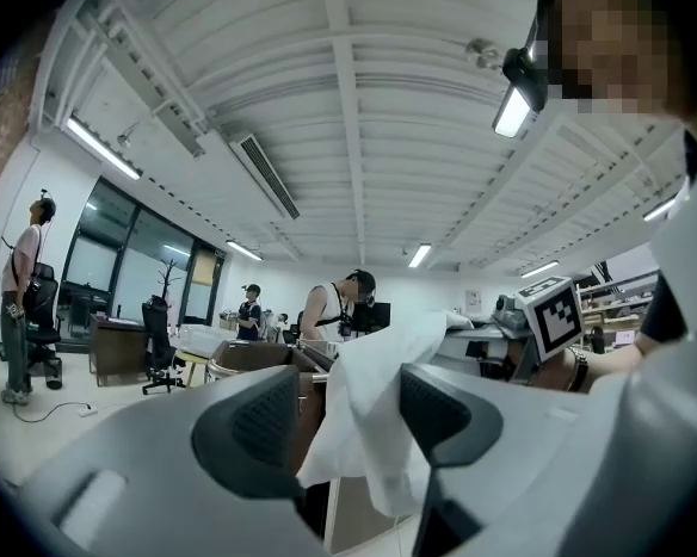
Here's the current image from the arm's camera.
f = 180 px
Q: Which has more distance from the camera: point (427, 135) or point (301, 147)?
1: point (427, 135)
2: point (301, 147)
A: 2
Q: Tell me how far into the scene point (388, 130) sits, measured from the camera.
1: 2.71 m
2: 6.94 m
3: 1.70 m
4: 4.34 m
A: 3
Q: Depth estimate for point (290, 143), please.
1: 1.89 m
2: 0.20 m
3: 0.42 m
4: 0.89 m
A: 1
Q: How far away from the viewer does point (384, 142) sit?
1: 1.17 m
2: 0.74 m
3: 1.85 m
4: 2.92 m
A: 3
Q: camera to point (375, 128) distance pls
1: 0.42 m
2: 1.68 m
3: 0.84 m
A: 2
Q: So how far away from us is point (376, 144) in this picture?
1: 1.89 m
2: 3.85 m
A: 1
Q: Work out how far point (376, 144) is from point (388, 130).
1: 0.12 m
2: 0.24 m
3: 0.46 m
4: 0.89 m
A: 2
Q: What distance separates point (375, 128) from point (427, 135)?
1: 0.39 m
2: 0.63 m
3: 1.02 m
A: 2
